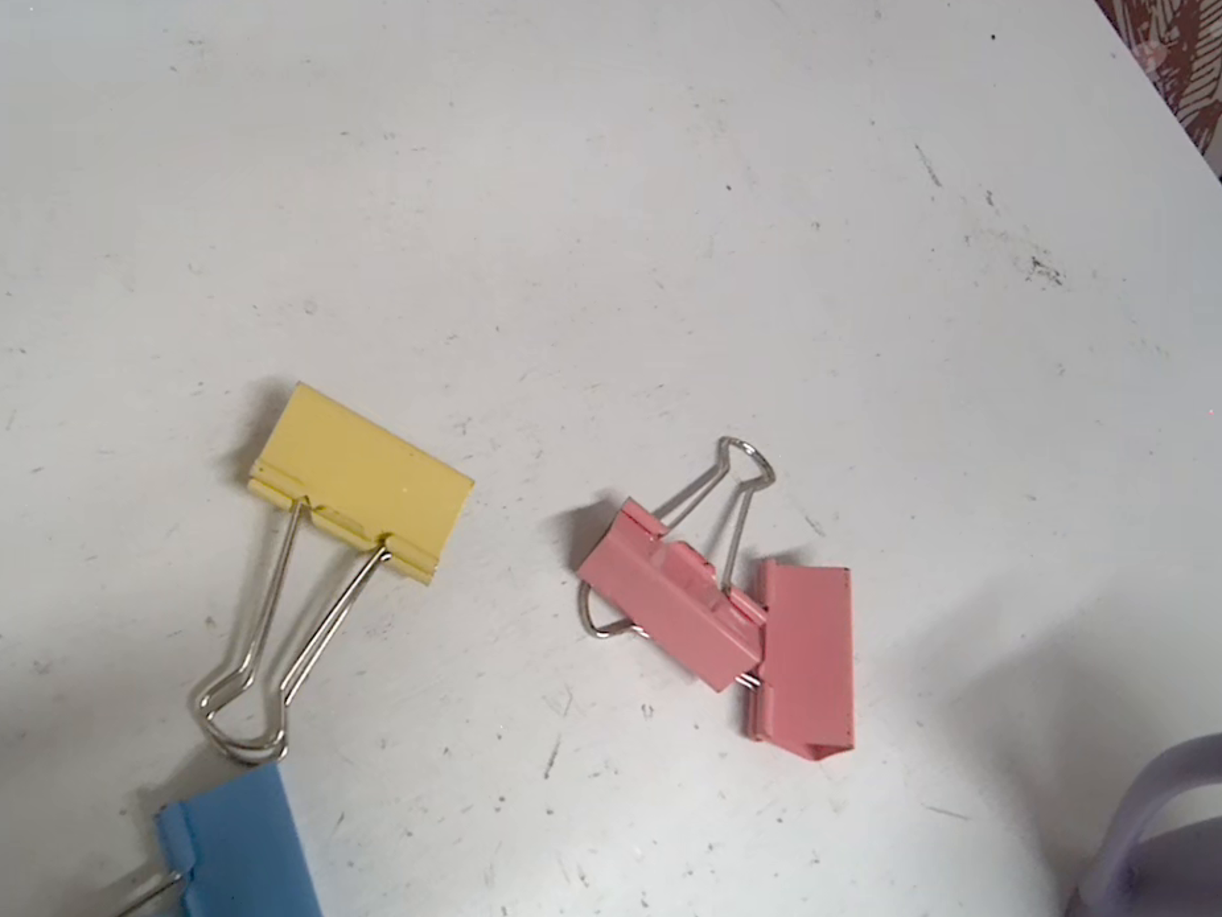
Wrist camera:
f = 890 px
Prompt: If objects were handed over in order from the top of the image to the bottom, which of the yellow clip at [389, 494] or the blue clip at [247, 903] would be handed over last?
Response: the blue clip

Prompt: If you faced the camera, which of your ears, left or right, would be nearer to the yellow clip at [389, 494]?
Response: right

